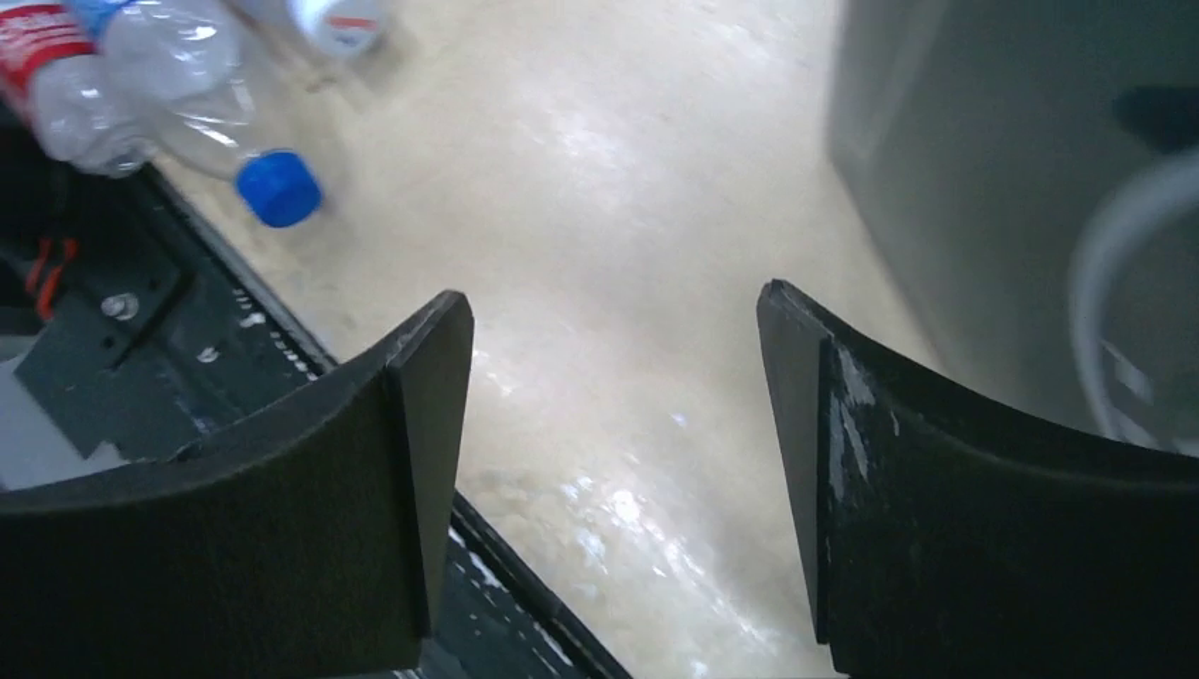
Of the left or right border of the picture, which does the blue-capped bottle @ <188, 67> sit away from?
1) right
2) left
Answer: 1) right
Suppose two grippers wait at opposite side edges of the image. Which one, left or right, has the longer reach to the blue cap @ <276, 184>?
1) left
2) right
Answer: 2) right
